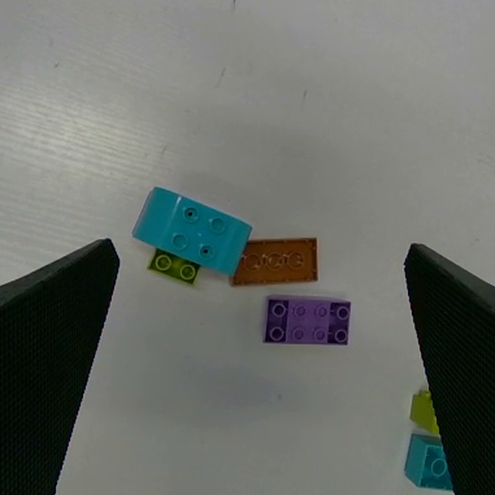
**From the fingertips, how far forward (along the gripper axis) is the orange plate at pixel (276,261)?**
4.4 inches

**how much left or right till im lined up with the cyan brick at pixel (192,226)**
1.7 inches left

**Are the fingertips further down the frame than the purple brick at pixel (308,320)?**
no

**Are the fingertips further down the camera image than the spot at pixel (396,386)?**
no

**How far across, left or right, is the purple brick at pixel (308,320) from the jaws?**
1.0 inches right

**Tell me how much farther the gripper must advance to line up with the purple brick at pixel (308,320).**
3.0 inches

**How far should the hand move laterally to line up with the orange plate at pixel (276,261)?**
0.1 inches right

